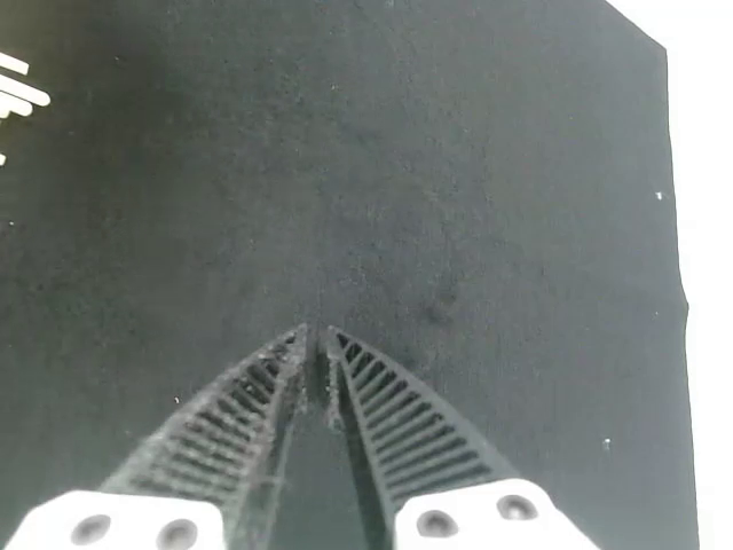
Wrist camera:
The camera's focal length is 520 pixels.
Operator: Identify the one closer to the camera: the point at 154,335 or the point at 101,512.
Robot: The nearer one is the point at 101,512.
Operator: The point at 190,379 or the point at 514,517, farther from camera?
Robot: The point at 190,379 is the farther one.
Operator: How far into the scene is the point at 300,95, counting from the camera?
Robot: Somewhere near 281 mm.
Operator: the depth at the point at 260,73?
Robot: Close to 271 mm.
